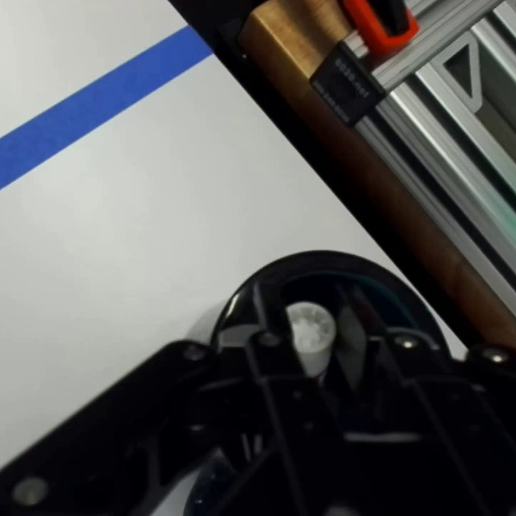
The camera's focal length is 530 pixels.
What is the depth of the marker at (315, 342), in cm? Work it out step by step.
True size ≈ 2.4 cm
Edge pixels: (307, 301), (322, 372)
Size in pixels = √((322 − 307)² + (372 − 301)²) = 73 px
Depth = focal length × true size ÷ size in pixels = 530 × 2.4 ÷ 73 = 17.4 cm
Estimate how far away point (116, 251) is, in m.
0.281
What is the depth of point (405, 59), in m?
0.281
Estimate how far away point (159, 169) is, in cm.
29.8
